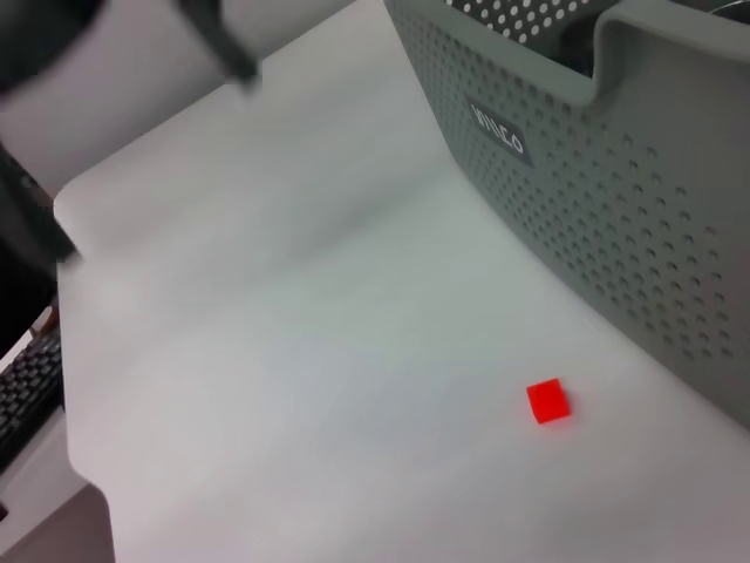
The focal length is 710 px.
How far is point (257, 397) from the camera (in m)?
0.41
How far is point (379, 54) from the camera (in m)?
0.63
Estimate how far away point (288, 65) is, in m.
0.69
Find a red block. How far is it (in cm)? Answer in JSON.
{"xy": [549, 401], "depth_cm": 32.5}
